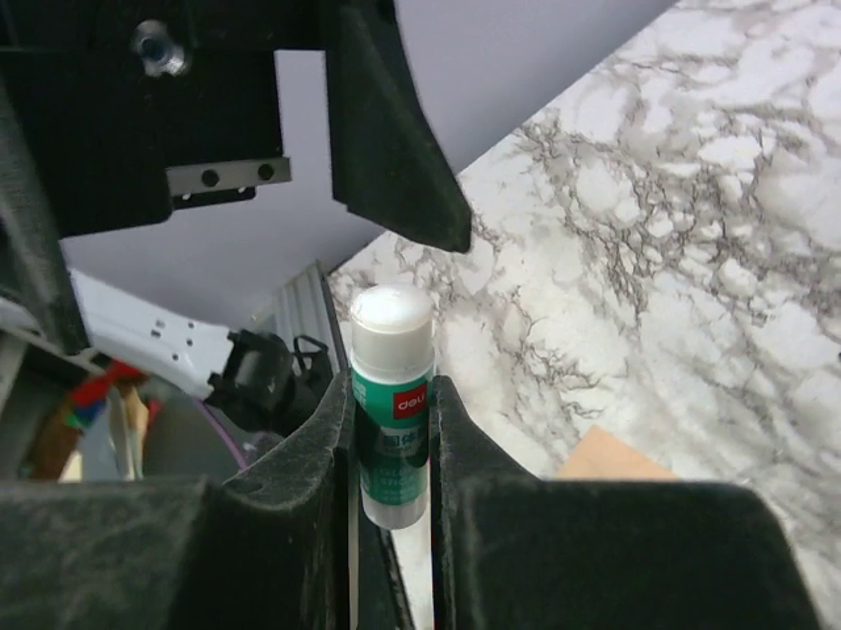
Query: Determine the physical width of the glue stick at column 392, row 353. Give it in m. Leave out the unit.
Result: 0.015
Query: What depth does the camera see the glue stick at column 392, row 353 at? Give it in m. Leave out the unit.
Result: 0.107
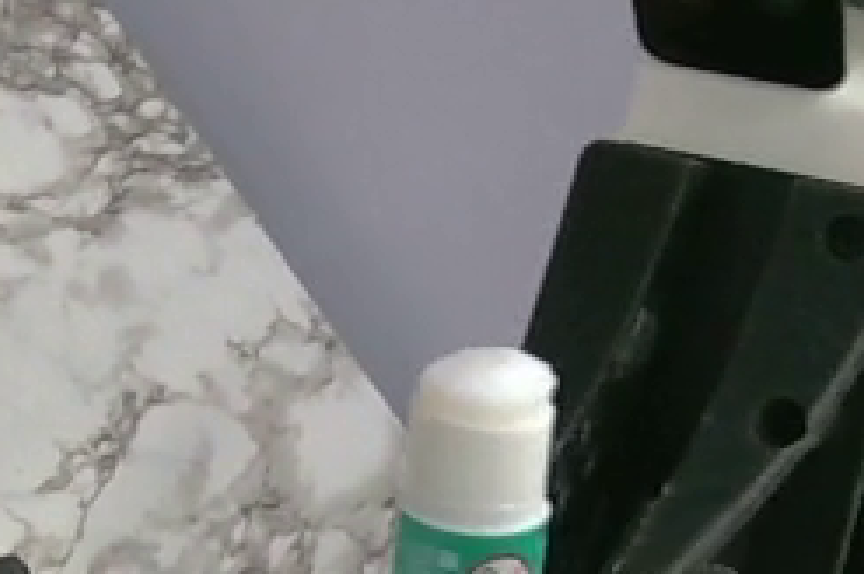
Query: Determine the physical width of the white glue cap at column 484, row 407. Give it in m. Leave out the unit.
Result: 0.018
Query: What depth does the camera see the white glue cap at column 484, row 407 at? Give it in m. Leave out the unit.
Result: 0.165
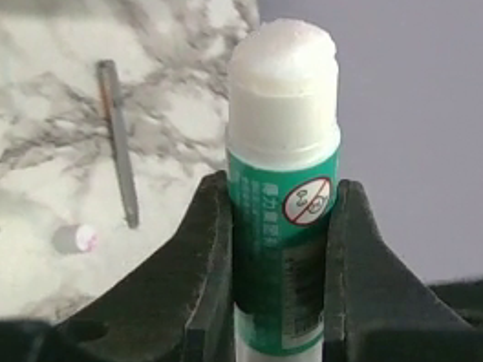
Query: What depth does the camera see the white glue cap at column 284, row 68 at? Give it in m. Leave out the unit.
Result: 0.109
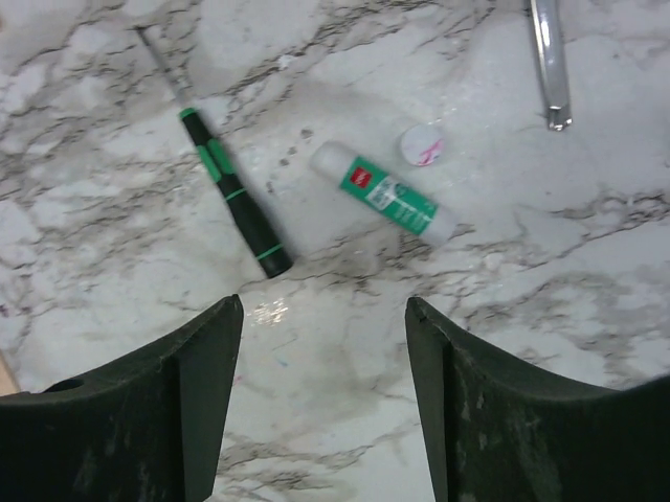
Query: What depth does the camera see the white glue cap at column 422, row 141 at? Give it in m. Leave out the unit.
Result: 0.192
